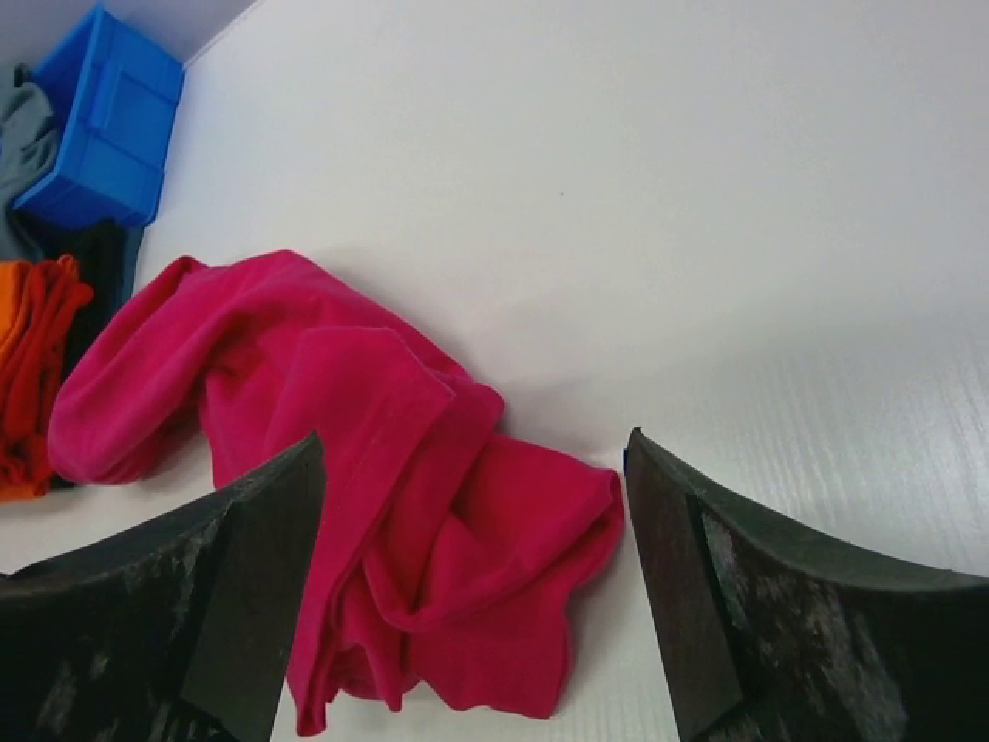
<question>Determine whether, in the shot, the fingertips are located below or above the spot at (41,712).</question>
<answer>above</answer>
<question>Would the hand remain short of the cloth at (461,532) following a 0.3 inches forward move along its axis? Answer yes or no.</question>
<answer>yes</answer>
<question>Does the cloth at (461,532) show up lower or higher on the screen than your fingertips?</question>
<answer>lower</answer>
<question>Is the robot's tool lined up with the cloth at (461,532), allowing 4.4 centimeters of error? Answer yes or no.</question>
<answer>no</answer>
